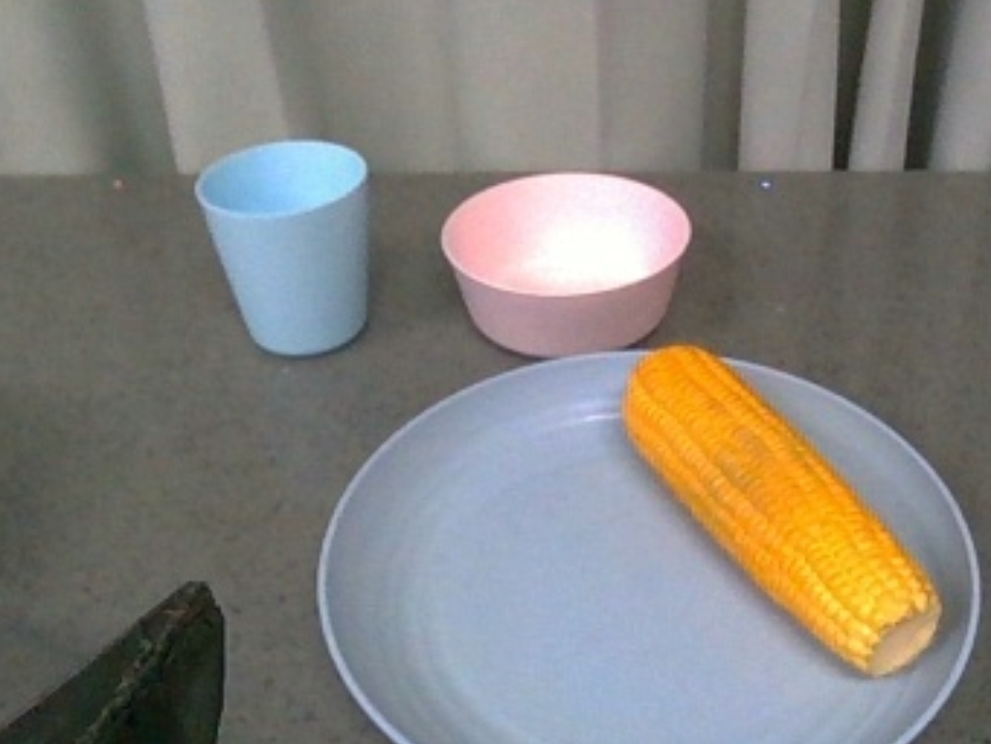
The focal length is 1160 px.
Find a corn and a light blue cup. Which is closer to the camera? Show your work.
Corn: pixel (733, 460), depth ≈ 41.1 cm
Light blue cup: pixel (300, 248), depth ≈ 52.0 cm
Comparison: 41.1 < 52.0
Closer to the camera: corn
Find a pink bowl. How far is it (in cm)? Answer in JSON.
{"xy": [565, 257], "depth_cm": 61.8}
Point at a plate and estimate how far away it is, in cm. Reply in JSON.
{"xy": [533, 620], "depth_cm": 40.9}
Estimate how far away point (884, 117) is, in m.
0.70
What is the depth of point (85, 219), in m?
0.69
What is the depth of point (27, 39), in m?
0.69
